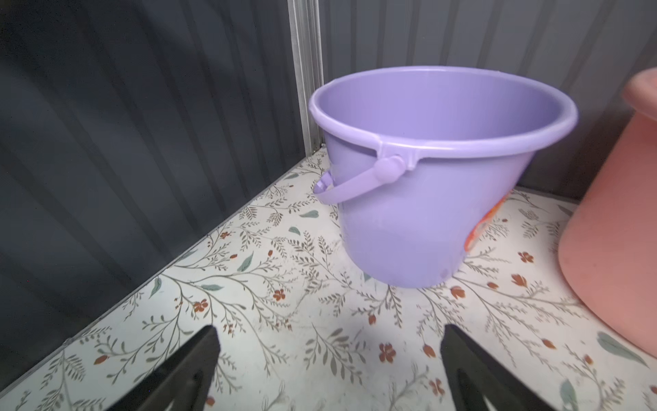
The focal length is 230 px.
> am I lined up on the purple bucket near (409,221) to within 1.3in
No
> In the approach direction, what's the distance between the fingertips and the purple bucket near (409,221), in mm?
97mm
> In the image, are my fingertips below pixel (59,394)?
No
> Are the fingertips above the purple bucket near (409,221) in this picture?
No
